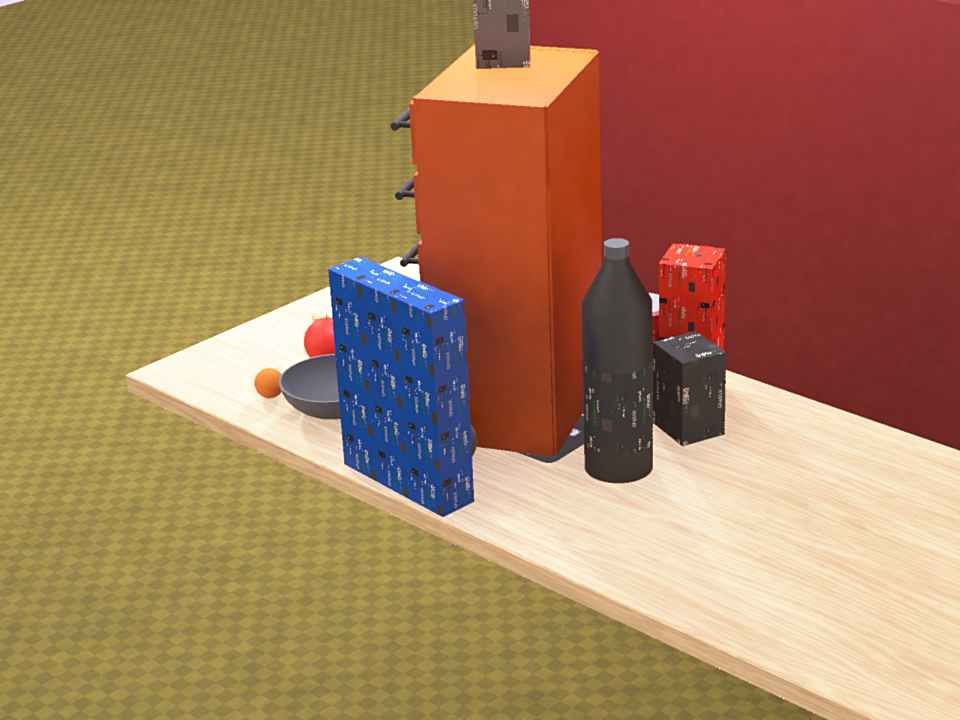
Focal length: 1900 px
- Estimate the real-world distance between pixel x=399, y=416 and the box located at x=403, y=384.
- about 0.05 meters
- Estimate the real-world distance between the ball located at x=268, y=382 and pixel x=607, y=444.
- about 0.52 meters
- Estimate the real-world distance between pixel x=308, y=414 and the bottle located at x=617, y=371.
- about 0.47 meters
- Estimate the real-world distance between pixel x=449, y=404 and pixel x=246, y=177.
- about 3.21 meters
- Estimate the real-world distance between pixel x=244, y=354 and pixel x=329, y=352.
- about 0.16 meters
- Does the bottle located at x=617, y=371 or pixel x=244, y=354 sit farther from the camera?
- pixel x=244, y=354
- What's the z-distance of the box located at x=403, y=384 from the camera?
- about 2.31 meters
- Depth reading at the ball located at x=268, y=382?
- about 2.63 meters
